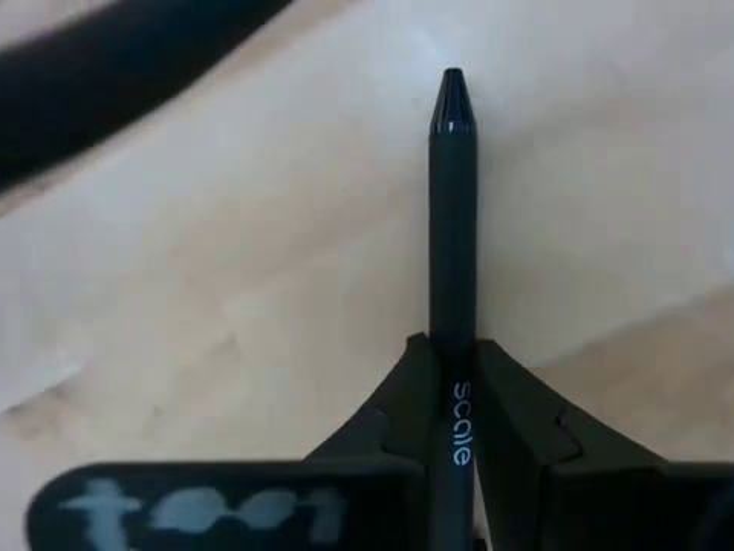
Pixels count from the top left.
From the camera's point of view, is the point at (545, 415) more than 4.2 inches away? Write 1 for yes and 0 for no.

0

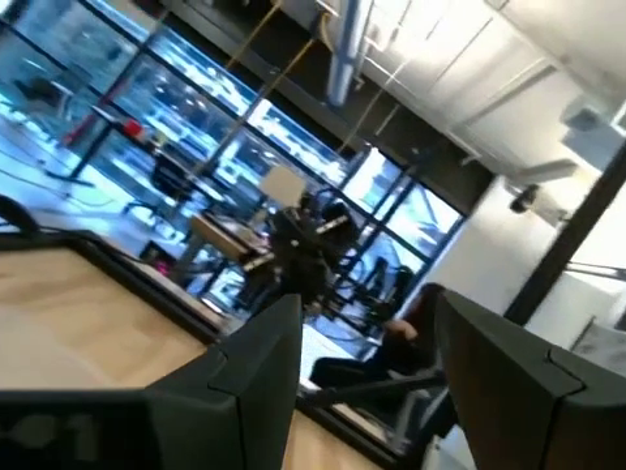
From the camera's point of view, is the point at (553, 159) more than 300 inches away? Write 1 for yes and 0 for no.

0

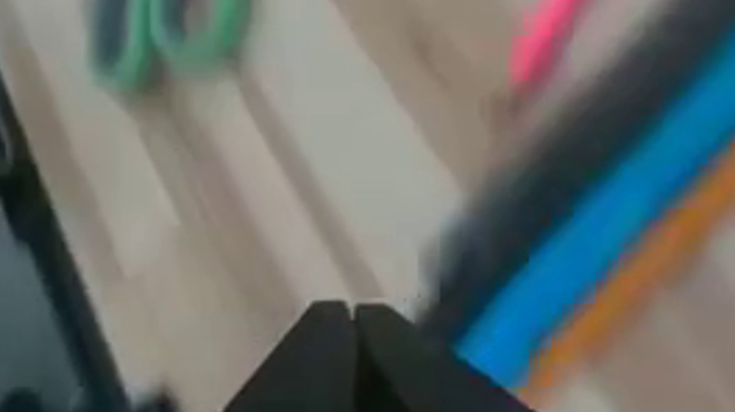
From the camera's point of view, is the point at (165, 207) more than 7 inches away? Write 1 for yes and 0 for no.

1

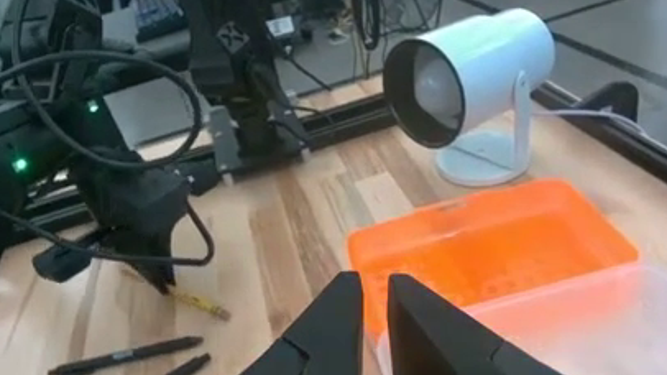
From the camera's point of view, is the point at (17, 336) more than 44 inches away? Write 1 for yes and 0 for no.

0

